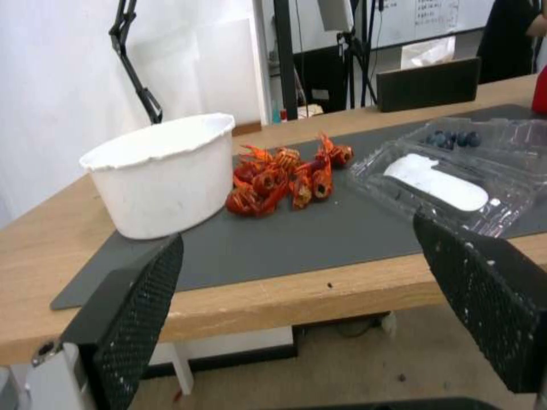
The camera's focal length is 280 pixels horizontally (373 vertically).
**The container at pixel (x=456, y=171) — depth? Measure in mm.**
329mm or so.

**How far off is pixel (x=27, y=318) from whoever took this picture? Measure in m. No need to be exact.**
Looks like 0.29m.

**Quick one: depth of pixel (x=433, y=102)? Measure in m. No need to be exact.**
Estimated at 0.72m.

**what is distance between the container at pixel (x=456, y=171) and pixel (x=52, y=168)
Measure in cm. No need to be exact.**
109cm or so.

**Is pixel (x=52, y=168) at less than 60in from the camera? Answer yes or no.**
yes

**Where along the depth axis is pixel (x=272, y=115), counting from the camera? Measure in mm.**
Looks like 995mm.

